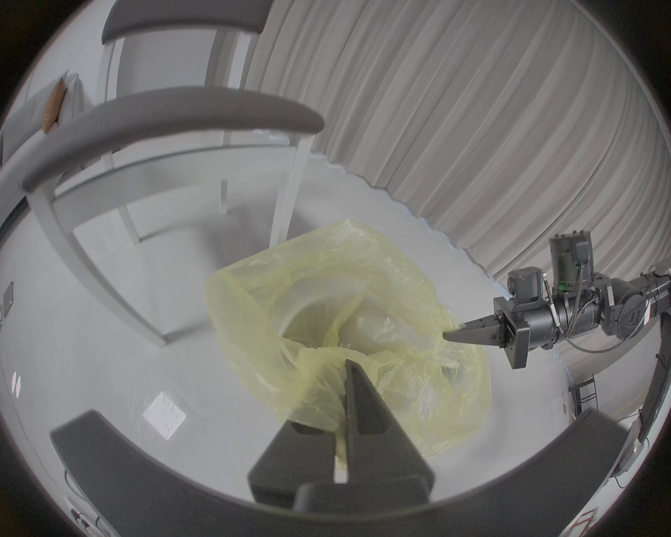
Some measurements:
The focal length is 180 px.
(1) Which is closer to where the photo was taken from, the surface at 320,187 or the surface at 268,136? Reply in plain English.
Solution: In the depth comparison of the surface at 320,187 and the surface at 268,136, the closer one is the surface at 320,187.
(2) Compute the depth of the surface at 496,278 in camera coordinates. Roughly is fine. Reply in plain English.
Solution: The camera's distance to the surface at 496,278 comes out to 120 cm.
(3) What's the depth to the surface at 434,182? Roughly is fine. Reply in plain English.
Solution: The surface at 434,182 has a depth from the camera of 106 cm.
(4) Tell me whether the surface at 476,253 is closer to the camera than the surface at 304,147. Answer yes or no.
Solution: no
